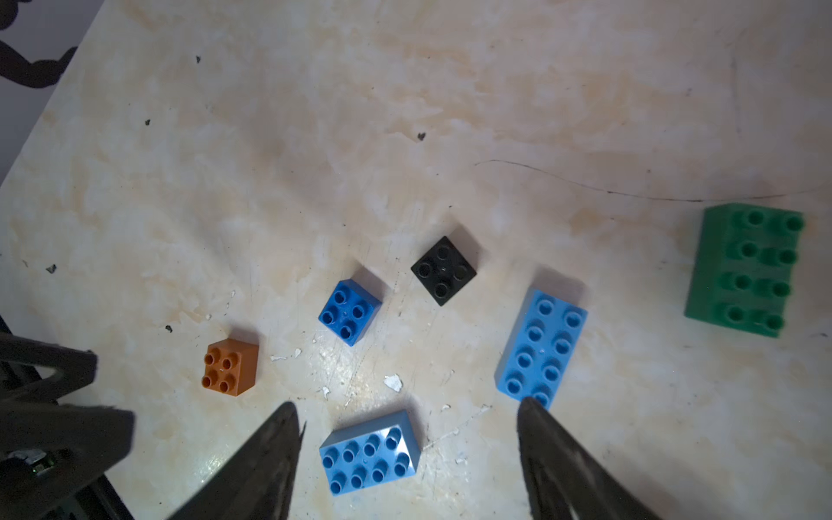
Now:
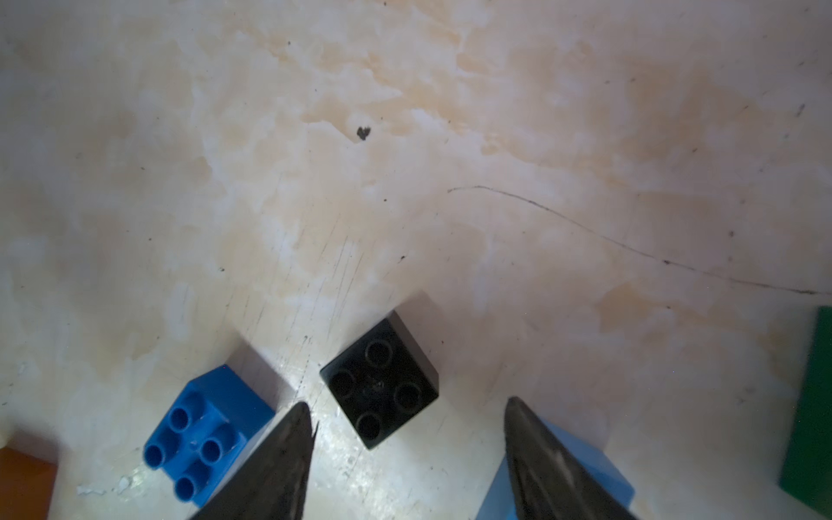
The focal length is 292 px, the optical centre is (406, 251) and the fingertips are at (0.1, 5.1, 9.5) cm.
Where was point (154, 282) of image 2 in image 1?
[304, 236]
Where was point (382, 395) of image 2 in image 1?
[446, 274]
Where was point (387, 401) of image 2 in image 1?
[449, 277]
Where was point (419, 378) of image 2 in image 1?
[466, 264]
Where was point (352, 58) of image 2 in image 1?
[411, 93]
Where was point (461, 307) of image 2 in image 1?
[486, 232]
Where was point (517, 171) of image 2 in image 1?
[516, 148]
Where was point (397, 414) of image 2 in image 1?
[456, 282]
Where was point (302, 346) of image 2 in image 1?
[394, 264]
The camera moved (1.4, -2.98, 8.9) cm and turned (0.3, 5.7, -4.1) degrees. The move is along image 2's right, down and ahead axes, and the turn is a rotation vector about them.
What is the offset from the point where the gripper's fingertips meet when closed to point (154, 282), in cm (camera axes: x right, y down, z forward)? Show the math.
Match in image 1: (304, 236)
Lens distortion: small
Without the rotation = (304, 236) rotated by (-0.3, -5.7, 4.1) degrees = (272, 228)
Shift in x = 272 - 154 = 118 px
Pixels from centre = 272 - 406 = -134 px
Depth = (focal length × move right - pixels from centre × move ahead) / shift = (292 × 1.4 - (-134) × 8.9) / 118 = (408.8 - (-1192.6)) / 118 = 1601.4 / 118 = 13.6 cm
Right of the camera ≈ -11.8 cm
Down from the camera ≈ 1.3 cm
Offset = (right, down, depth) - fingertips = (-11.8, 1.3, 13.6) - (0.1, 5.1, 9.5) = (-11.9, -3.8, 4.1) cm
If I closed now, would that point be between the fingertips? no
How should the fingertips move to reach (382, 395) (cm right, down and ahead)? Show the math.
Match in image 1: (446, 274)
Lens distortion: small
Without the rotation = (446, 274) rotated by (-0.3, -5.7, 4.1) degrees = (415, 277)
Shift in y = 277 - 395 = -118 px
Pixels from centre = 277 - 251 = 26 px
Depth = (focal length × move down - pixels from centre × move ahead) / shift = (292 × (-2.98) - 26 × 8.9) / (-118) = (-870.16 - 231.4) / (-118) = -1101.56 / (-118) = 9.3 cm
Right of the camera ≈ -0.8 cm
Down from the camera ≈ 4.3 cm
Offset = (right, down, depth) - fingertips = (-0.8, 4.3, 9.3) - (0.1, 5.1, 9.5) = (-0.9, -0.8, -0.2) cm
If I closed now, would that point be between the fingertips? yes
